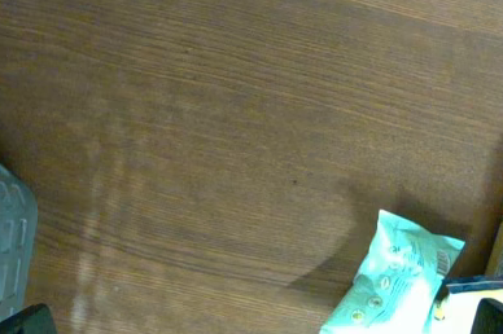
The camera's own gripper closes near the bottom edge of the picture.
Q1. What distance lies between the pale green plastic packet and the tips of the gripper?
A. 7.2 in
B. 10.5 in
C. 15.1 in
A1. B

